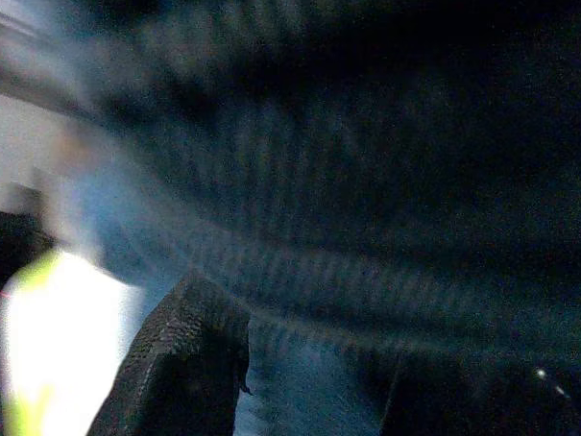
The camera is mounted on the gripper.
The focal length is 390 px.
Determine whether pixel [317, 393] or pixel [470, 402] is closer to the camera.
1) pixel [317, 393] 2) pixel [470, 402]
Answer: 2)
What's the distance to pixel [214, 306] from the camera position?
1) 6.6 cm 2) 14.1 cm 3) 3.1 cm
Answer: 1)
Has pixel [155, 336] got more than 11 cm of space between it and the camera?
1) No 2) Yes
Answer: 1)
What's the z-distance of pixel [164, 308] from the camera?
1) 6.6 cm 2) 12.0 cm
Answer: 1)
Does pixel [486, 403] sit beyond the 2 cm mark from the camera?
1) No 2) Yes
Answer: 2)
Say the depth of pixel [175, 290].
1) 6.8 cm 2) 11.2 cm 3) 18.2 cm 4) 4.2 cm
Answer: 1)
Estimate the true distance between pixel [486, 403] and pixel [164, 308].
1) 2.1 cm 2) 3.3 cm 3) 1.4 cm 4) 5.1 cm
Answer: 4)
